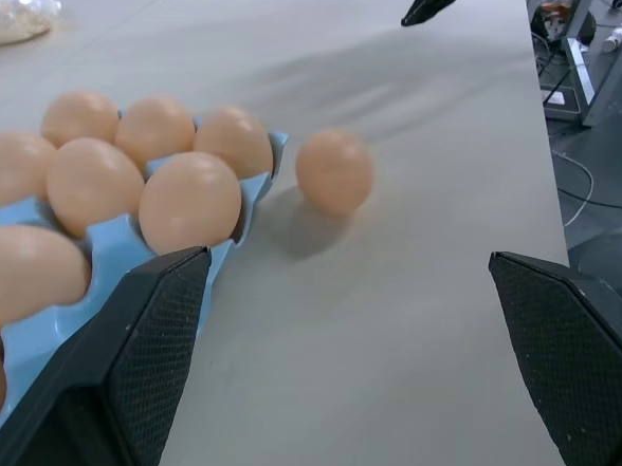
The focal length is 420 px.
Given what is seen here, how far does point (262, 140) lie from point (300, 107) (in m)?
0.117

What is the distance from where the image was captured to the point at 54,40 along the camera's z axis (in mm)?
456

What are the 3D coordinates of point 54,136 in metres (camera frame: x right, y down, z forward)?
(-0.137, -0.051, 0.224)

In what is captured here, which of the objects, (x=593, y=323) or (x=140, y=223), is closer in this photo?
(x=593, y=323)

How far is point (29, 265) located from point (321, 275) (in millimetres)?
124

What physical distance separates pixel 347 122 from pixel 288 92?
6.4 centimetres

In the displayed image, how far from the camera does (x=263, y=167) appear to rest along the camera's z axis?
0.712ft

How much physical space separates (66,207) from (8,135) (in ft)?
0.169

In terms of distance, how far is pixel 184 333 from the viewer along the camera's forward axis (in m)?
0.084

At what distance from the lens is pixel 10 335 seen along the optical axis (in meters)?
0.138

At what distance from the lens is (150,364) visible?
0.067m

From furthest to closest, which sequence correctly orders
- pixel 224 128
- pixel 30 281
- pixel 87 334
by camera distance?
1. pixel 224 128
2. pixel 30 281
3. pixel 87 334

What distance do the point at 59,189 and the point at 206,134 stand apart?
71 millimetres

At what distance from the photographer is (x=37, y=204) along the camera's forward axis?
19.4cm

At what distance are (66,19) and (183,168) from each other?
45.3 centimetres

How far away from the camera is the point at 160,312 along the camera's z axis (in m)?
0.071

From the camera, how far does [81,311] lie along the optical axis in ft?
0.503

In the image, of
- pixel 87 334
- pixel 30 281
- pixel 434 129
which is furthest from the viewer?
pixel 434 129

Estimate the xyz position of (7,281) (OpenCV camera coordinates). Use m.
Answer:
(-0.104, 0.017, 0.144)

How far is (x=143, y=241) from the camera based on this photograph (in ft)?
0.603

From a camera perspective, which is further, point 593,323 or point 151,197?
point 151,197

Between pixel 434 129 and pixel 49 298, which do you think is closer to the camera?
pixel 49 298

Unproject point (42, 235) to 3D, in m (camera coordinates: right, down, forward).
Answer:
(-0.102, 0.001, 0.159)
